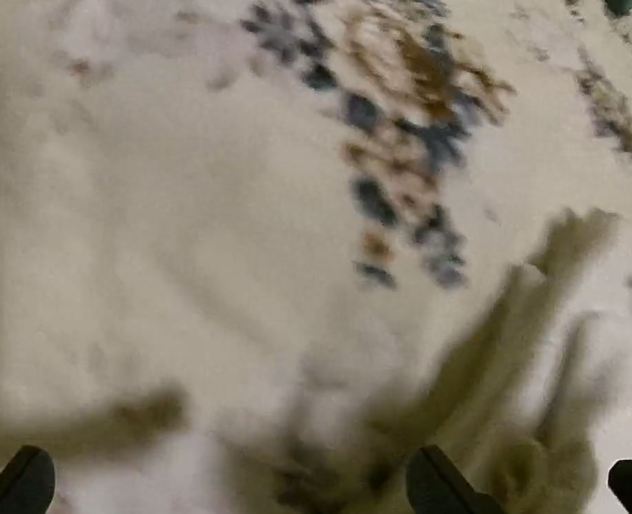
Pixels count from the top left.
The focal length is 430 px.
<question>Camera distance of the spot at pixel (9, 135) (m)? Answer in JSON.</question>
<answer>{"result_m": 0.14}</answer>
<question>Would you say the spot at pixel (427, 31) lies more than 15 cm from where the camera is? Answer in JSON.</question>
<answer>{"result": true}</answer>
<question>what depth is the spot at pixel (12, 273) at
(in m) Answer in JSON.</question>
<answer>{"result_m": 0.14}</answer>
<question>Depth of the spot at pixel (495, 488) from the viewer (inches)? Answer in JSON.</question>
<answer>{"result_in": 8}</answer>
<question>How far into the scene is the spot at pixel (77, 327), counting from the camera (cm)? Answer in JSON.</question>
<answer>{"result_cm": 15}</answer>
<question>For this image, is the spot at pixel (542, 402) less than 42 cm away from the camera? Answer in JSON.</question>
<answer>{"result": true}</answer>
